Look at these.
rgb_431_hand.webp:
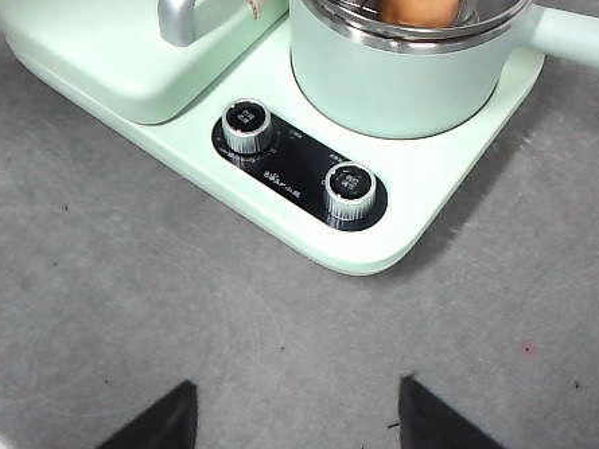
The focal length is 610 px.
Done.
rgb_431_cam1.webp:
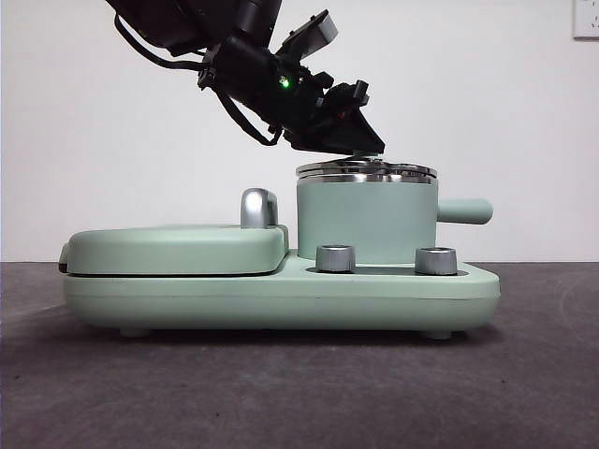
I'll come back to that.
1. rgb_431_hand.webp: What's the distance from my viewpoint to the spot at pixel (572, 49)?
Measured from the camera, the spot at pixel (572, 49) is 15.4 inches away.
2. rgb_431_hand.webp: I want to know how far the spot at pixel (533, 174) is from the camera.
The depth at the spot at pixel (533, 174) is 18.8 inches.
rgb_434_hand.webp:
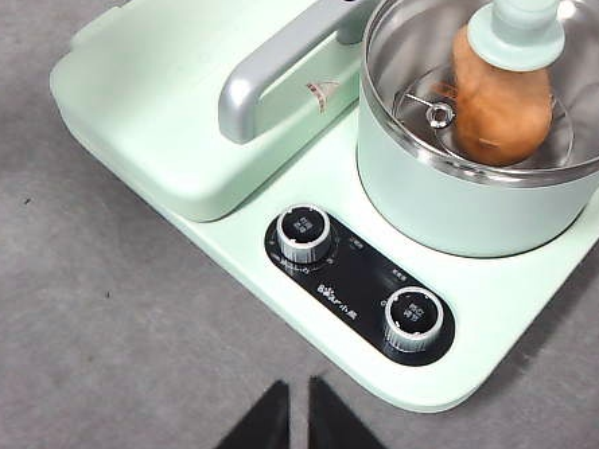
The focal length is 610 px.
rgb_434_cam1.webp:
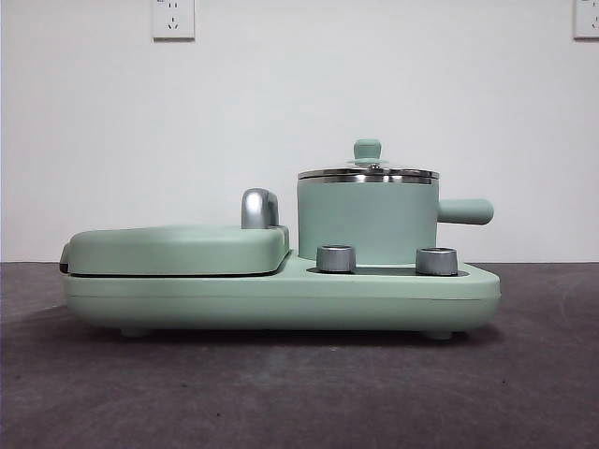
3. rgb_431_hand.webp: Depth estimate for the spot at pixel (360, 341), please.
Looking through the camera, the spot at pixel (360, 341) is about 16.1 inches away.
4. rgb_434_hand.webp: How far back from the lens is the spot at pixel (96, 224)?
From where the picture was taken, the spot at pixel (96, 224) is about 18.3 inches away.
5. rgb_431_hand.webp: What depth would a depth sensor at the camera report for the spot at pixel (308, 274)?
The estimated depth of the spot at pixel (308, 274) from the camera is 17.1 inches.
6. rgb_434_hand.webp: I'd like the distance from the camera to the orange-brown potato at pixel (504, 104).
Measured from the camera, the orange-brown potato at pixel (504, 104) is 13.0 inches away.
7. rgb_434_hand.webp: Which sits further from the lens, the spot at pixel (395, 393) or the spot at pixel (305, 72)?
Seen from the camera, of the spot at pixel (305, 72) and the spot at pixel (395, 393) the further one is the spot at pixel (305, 72).
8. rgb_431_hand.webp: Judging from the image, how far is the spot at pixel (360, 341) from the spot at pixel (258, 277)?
The segment joining the spot at pixel (360, 341) and the spot at pixel (258, 277) has a length of 3.4 inches.
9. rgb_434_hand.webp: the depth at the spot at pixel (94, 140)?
The range from the camera to the spot at pixel (94, 140) is 16.4 inches.
